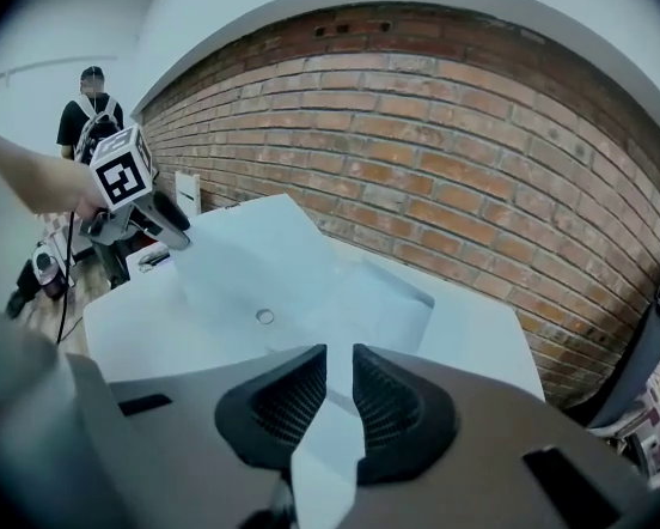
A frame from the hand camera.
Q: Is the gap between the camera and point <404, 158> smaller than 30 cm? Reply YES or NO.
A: NO
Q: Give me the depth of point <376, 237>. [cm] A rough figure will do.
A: 49 cm
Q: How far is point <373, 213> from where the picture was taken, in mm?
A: 464 mm
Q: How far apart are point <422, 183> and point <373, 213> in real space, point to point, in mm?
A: 147 mm
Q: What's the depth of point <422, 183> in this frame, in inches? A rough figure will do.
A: 15 in
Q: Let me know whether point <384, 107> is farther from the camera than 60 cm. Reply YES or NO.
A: NO
